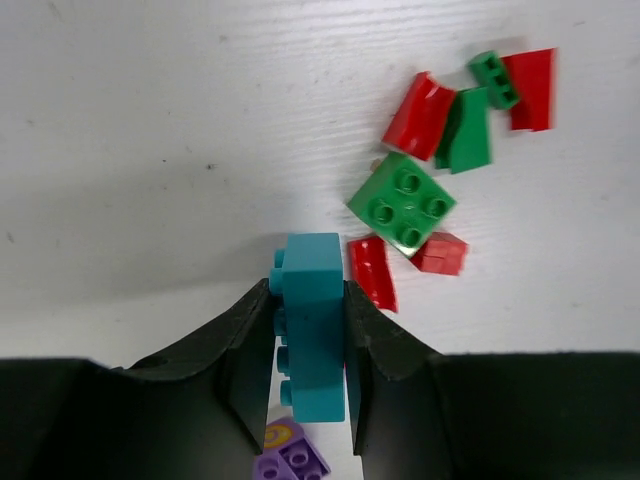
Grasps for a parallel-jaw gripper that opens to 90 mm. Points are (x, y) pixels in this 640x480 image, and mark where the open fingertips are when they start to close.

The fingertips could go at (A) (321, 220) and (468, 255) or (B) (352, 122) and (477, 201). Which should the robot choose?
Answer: B

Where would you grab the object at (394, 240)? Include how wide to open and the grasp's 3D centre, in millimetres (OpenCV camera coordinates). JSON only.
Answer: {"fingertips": [[361, 133], [471, 195]], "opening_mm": 60, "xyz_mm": [42, -34, 169]}

